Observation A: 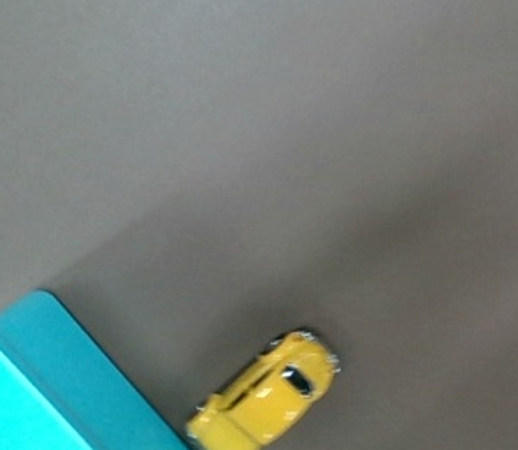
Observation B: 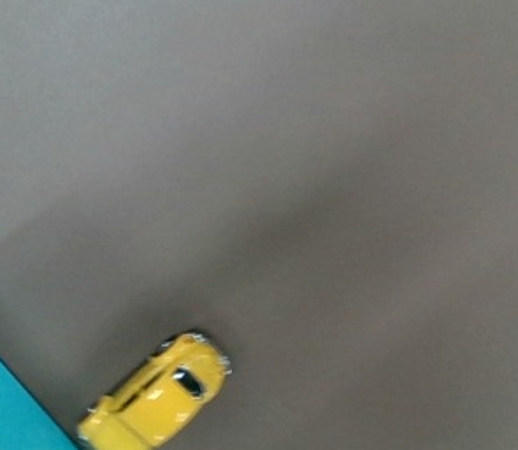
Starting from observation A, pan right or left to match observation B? right
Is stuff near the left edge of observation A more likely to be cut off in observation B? yes
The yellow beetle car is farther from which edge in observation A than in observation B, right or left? left
